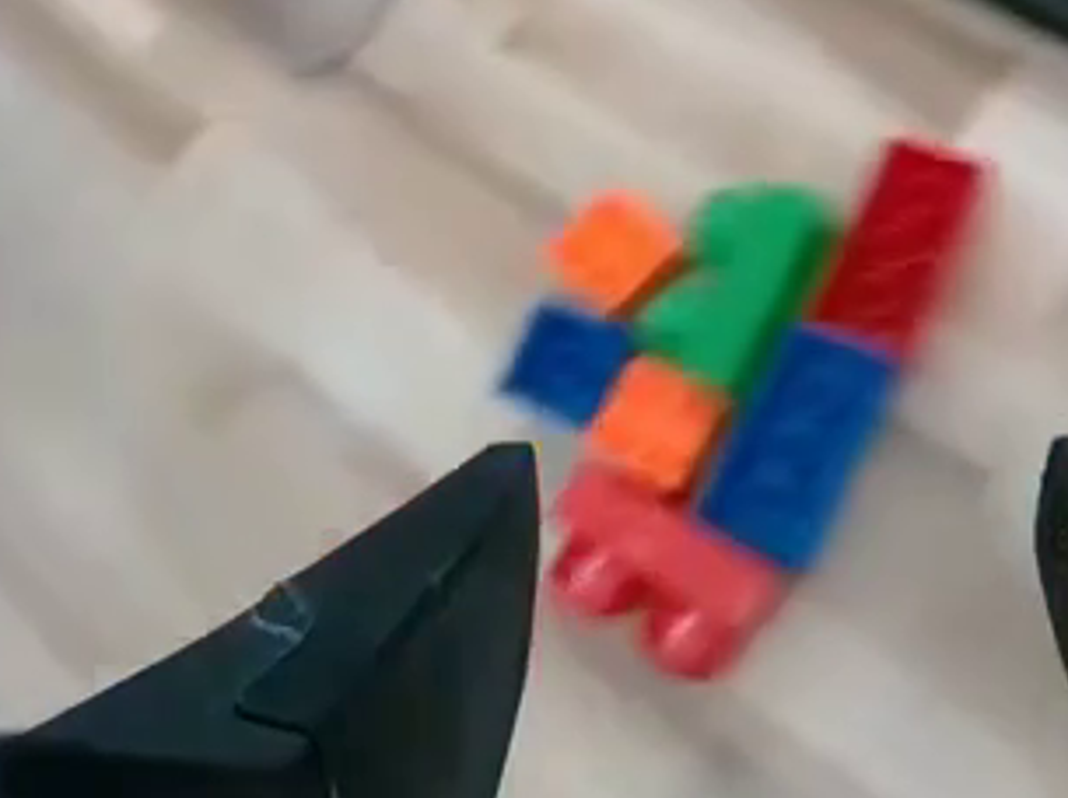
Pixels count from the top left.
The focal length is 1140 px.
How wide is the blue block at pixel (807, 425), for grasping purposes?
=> 3.4 cm.
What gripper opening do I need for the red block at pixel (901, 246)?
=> 3.2 cm.
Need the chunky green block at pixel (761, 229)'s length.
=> 6.1 cm.
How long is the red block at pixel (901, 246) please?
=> 6.2 cm.
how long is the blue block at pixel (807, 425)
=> 6.3 cm.
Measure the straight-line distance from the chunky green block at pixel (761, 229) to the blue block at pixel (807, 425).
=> 5.8 cm.
